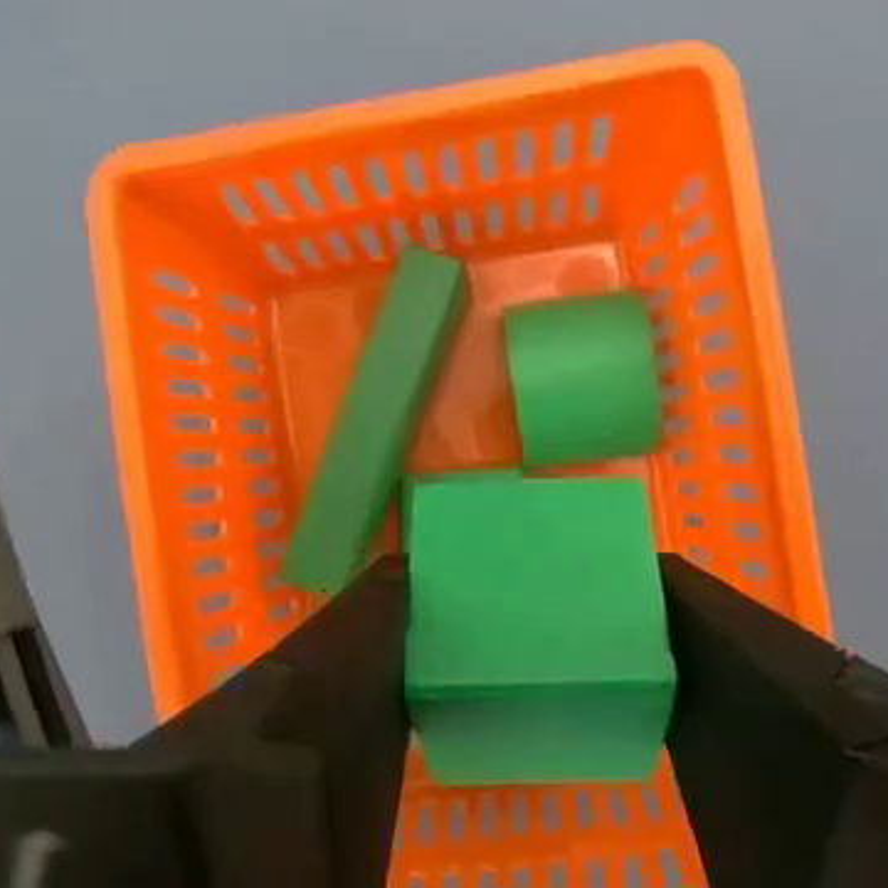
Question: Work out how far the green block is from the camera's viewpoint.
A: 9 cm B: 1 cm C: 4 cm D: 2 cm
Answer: A

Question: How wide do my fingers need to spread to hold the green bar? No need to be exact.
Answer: 2 cm

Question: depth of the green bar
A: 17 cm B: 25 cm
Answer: A

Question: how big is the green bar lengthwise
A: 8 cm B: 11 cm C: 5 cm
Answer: A

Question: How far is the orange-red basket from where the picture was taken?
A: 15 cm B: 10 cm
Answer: A

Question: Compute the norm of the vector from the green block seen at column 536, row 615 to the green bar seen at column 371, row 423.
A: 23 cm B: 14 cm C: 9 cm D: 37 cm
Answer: C

